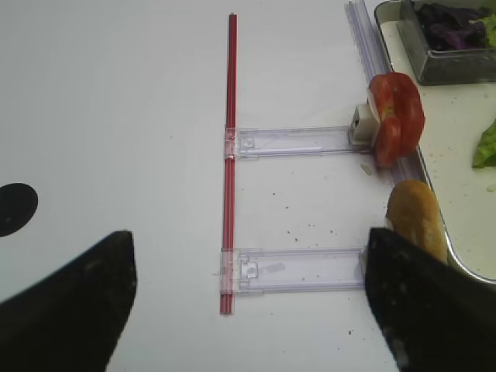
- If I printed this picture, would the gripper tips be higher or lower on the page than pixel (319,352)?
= Higher
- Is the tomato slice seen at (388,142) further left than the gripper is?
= No
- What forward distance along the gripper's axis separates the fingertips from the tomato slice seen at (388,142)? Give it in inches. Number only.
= 8.8
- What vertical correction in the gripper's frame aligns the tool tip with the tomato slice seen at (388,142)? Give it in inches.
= 1.3 down
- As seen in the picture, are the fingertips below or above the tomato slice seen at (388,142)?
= Below
